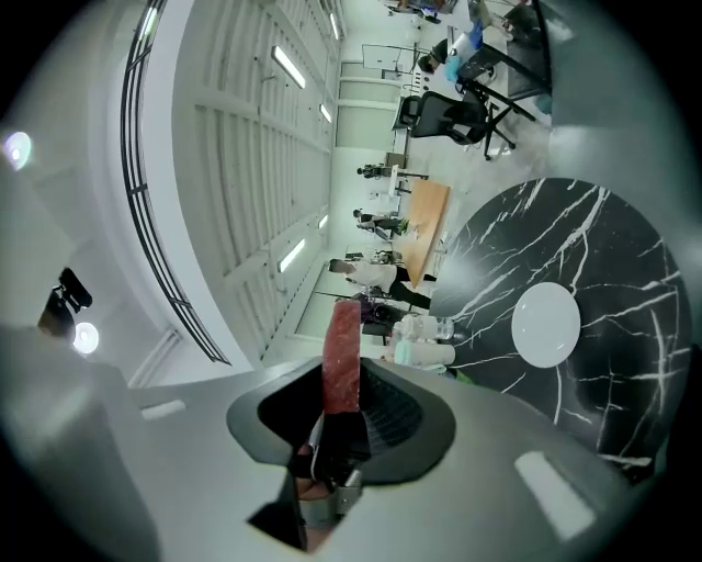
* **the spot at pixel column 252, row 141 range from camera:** 1.68 m.
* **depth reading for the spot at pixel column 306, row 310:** 4.59 m.
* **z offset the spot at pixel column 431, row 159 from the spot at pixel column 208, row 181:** 1.75 m.
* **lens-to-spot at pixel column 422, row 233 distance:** 1.59 m.
